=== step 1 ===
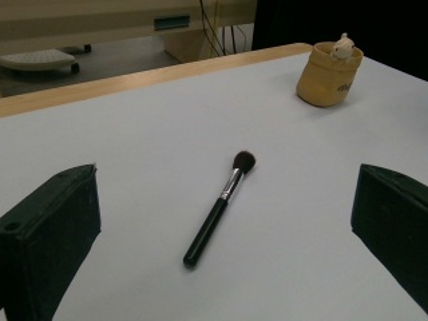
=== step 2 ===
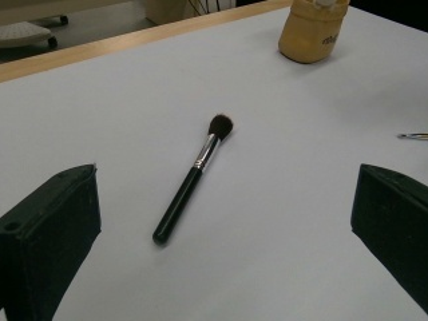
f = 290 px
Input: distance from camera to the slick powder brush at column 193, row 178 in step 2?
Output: 248 millimeters
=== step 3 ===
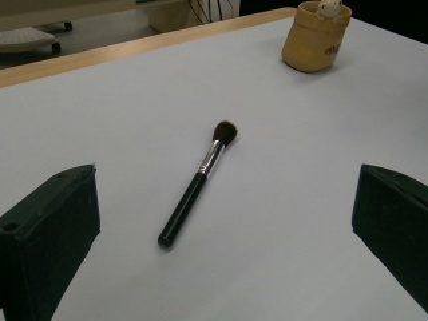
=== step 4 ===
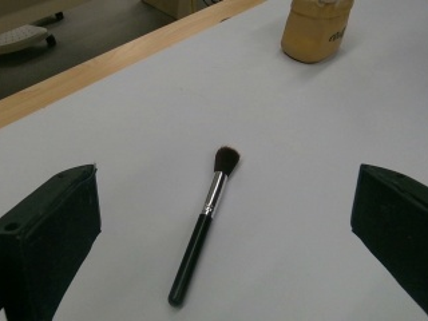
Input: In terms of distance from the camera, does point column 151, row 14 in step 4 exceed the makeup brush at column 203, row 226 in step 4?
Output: yep
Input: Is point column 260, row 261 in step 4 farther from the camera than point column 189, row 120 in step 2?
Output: nope
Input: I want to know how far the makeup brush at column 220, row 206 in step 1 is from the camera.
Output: 272 millimeters
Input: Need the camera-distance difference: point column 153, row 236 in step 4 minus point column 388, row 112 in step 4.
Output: -87 millimeters
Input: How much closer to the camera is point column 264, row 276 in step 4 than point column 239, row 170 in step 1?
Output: 86 millimeters
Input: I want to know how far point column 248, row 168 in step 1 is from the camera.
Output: 320 millimeters
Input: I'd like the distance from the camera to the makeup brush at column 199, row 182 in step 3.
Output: 252 millimeters
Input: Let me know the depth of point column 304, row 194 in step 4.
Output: 271 millimeters
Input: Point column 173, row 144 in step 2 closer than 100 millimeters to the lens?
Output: nope
